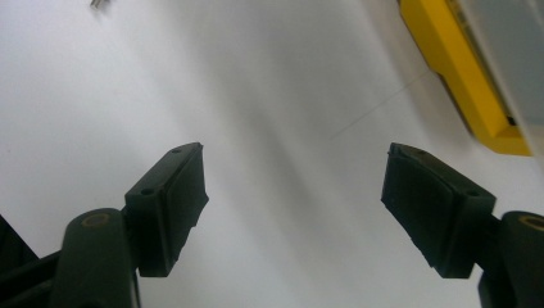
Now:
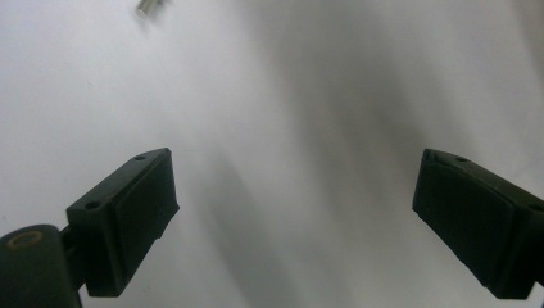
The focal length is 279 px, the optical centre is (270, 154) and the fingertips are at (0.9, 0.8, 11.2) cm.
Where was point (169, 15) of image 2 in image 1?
[115, 7]
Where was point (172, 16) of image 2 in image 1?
[117, 8]
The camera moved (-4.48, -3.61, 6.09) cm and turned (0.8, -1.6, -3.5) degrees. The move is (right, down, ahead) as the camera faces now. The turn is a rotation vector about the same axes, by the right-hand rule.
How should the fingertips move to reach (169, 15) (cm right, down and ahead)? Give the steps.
Match in image 1: (115, 7)
Lens distortion: small
With the camera's turn undone = (115, 7) rotated by (-0.8, 1.6, 3.5) degrees = (135, 5)
Parallax in x = 135 − 169 = -34 px
Pixels from centre = 135 − 270 = -135 px
Depth = (focal length × move right − pixels from centre × move ahead) ÷ parallax = (279 × (-4.48) − (-135) × 6.09) ÷ (-34) = (-1249.92 − (-822.15)) ÷ (-34) = -427.77 ÷ (-34) = 12.6 cm
Right of the camera = (x − centre x) × depth ÷ focal length = (169 − 270) × 12.6 ÷ 279 = -4.6 cm
Down from the camera = (y − centre y) × depth ÷ focal length = (15 − 154) × 12.6 ÷ 279 = -6.3 cm
From the fingertips = (right, down, depth) − fingertips = (-4.6, -6.3, 12.6) − (0.9, 0.8, 11.2) = (-5.5, -7.1, 1.4) cm
Between the fingers? no
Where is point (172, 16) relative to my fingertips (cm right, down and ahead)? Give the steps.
Match in image 1: (117, 8)
Lens distortion: small
With the camera's turn undone = (117, 8) rotated by (-0.8, 1.6, 3.5) degrees = (137, 6)
Parallax in x = 137 − 172 = -35 px
Pixels from centre = 137 − 270 = -133 px
Depth = (focal length × move right − pixels from centre × move ahead) ÷ parallax = (279 × (-4.48) − (-133) × 6.09) ÷ (-35) = (-1249.92 − (-809.97)) ÷ (-35) = -439.95 ÷ (-35) = 12.6 cm
Right of the camera = (x − centre x) × depth ÷ focal length = (172 − 270) × 12.6 ÷ 279 = -4.4 cm
Down from the camera = (y − centre y) × depth ÷ focal length = (16 − 154) × 12.6 ÷ 279 = -6.2 cm
From the fingertips = (right, down, depth) − fingertips = (-4.4, -6.2, 12.6) − (0.9, 0.8, 11.2) = (-5.3, -7.0, 1.4) cm
Between the fingers? no
